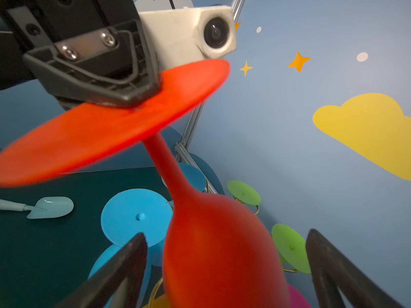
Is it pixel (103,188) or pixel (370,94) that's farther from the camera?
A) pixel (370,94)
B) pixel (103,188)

B

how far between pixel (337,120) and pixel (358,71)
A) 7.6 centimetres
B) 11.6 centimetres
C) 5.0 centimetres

B

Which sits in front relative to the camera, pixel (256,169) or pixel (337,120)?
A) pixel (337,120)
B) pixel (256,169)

A

